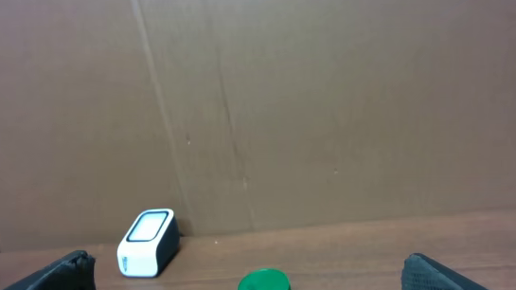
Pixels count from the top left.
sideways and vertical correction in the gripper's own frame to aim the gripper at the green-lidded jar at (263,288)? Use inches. Move 0.3 inches to the right and 9.0 inches down.
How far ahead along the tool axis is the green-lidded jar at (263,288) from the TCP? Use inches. 7.8 inches in the pointing direction.
